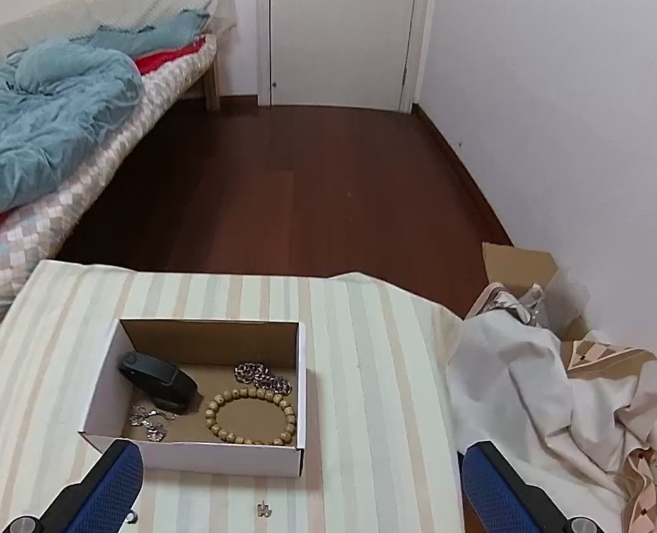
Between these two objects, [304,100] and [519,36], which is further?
[304,100]

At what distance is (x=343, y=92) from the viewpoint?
88.97 inches

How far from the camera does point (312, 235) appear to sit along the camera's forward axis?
1.297 meters

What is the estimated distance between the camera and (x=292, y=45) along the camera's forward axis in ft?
6.640

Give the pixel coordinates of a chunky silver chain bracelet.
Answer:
(264, 377)

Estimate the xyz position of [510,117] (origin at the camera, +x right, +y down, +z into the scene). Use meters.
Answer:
(0.645, -0.553, 1.211)

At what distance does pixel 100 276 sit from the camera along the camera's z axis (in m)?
0.471

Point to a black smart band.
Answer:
(160, 380)

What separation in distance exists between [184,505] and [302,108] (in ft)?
7.621

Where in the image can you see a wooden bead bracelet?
[250,415]

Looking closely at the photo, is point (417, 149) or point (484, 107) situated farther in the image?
point (417, 149)

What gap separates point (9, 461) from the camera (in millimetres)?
261

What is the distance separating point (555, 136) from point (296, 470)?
3.642ft

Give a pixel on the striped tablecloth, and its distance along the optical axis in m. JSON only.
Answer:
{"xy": [368, 383], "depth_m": 0.380}

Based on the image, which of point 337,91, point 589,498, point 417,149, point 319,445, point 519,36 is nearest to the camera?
point 319,445

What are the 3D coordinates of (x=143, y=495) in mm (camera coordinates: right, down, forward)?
(-163, 197, 270)

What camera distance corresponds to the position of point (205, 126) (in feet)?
6.553

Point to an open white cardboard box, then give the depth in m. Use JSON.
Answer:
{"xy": [229, 458], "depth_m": 0.266}

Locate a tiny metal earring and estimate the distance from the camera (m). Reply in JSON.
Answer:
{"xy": [264, 510], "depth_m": 0.275}

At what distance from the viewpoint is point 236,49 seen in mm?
2012

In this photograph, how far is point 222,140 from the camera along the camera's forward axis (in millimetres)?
1859

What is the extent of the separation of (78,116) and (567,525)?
0.994 meters

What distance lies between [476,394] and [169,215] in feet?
3.837
